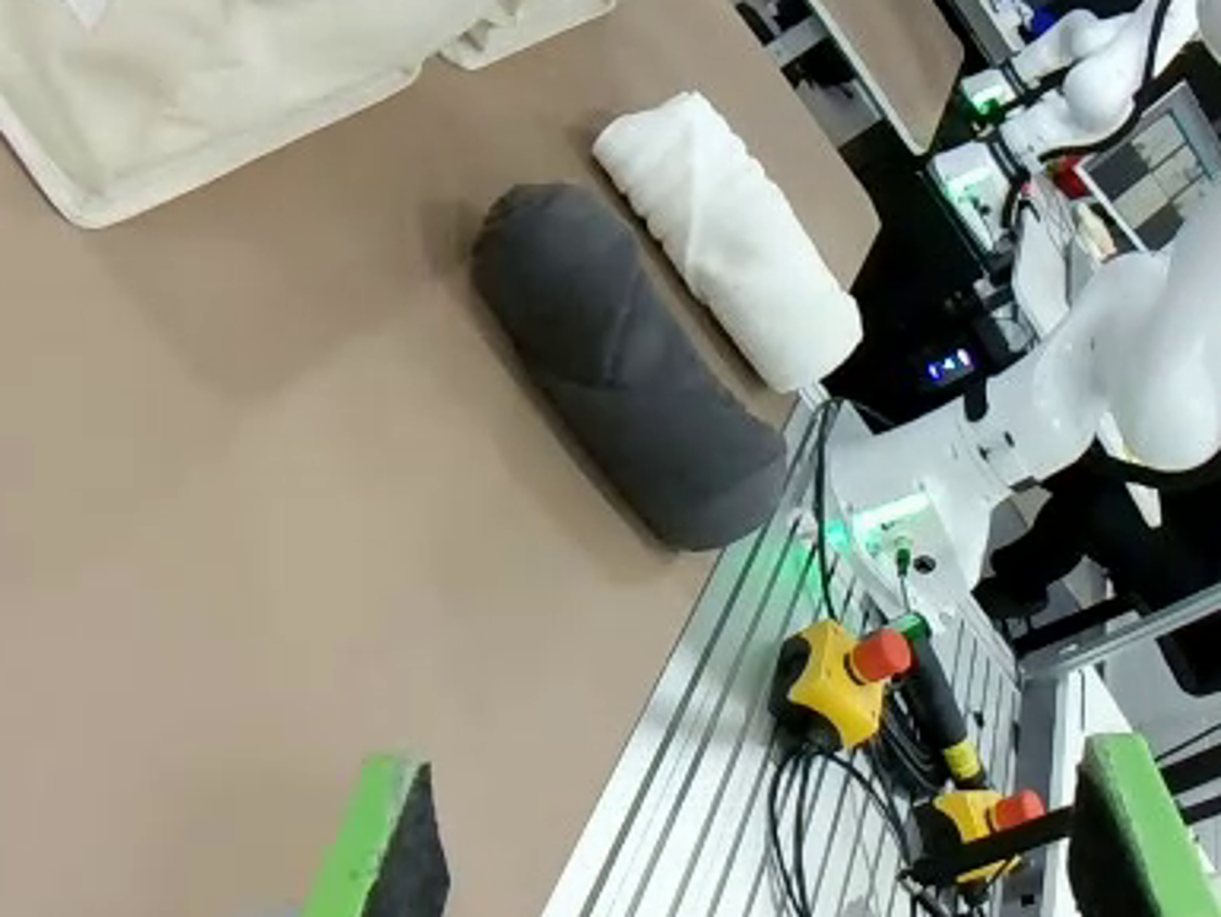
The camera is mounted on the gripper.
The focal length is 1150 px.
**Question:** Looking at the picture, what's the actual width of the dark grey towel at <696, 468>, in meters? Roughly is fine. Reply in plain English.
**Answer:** To grasp the dark grey towel at <696, 468>, the gripper must open about 0.07 meters.

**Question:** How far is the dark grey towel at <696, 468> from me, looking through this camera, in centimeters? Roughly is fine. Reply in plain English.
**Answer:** Looking through the camera, the dark grey towel at <696, 468> is about 57 centimeters away.

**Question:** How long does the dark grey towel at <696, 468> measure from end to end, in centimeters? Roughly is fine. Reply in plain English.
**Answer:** In the real world, the longest dimension of the dark grey towel at <696, 468> is about 21 centimeters.

